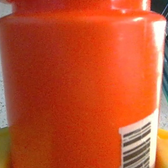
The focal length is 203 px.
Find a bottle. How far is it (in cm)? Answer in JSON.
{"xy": [78, 68], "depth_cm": 4.8}
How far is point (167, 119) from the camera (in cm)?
39.9
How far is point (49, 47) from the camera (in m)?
0.048
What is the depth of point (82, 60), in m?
0.048
